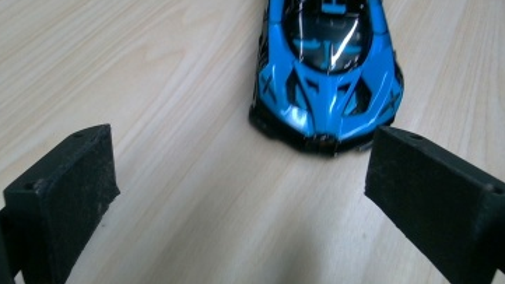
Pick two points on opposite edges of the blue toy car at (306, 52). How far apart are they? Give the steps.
Physical span ≈ 6.4 cm
Edges: (259, 52), (393, 52)
Span in pixels = 393 - 259 = 134 px
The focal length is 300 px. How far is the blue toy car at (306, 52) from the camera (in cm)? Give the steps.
Depth = focal length · physical span / span in pixels = 300 · 6.4 / 134 = 14.3 cm
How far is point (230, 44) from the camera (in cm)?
18.2
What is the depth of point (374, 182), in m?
0.091
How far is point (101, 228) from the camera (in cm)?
12.8
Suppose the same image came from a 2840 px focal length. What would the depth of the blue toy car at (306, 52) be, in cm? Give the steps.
Depth = focal length · physical span / span in pixels = 2840 · 6.4 / 134 = 135.6 cm
